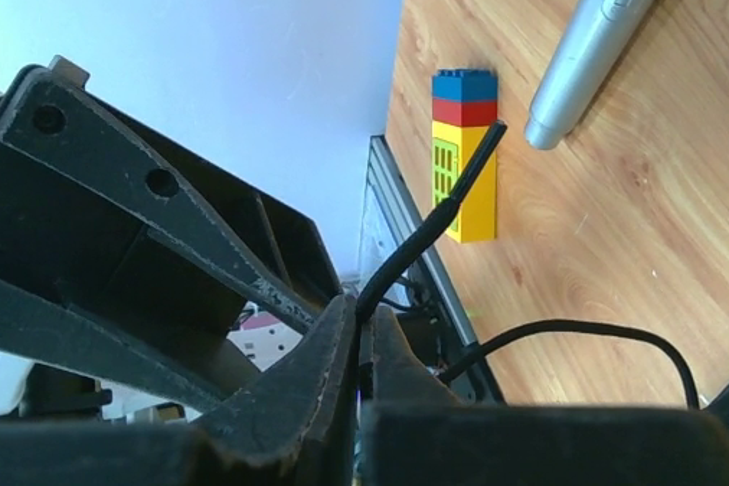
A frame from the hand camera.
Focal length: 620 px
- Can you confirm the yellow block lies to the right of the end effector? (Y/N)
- Y
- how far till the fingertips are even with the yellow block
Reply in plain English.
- Estimated 30.2 centimeters.
